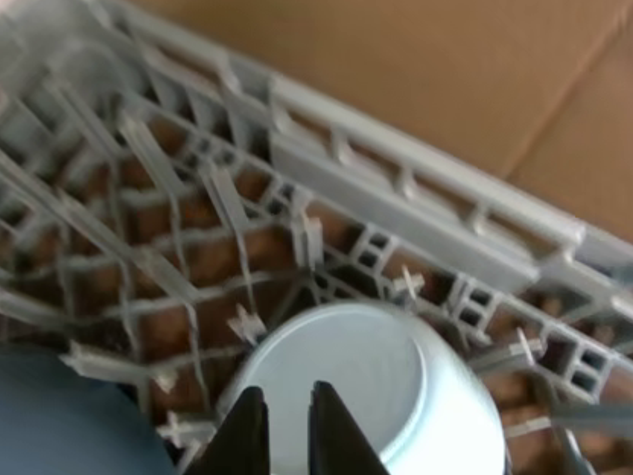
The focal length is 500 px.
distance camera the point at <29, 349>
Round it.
24 centimeters.
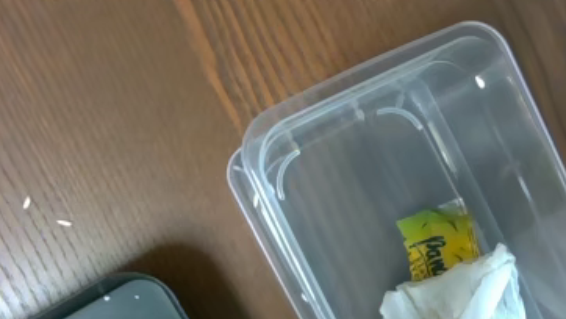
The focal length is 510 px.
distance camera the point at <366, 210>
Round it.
32 centimeters.
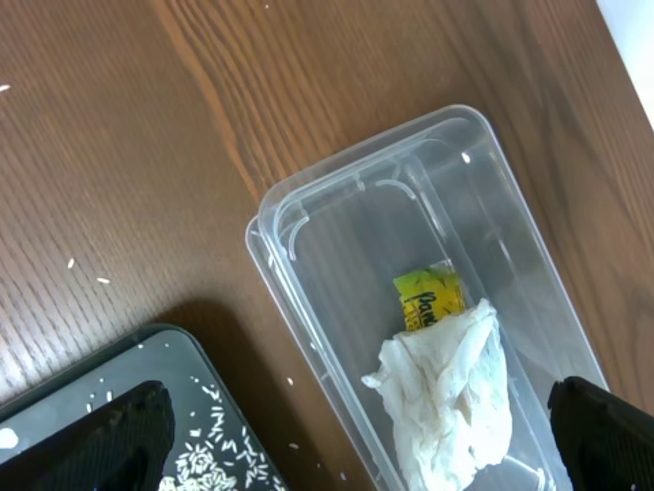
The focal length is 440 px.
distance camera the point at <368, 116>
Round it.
33 centimeters.
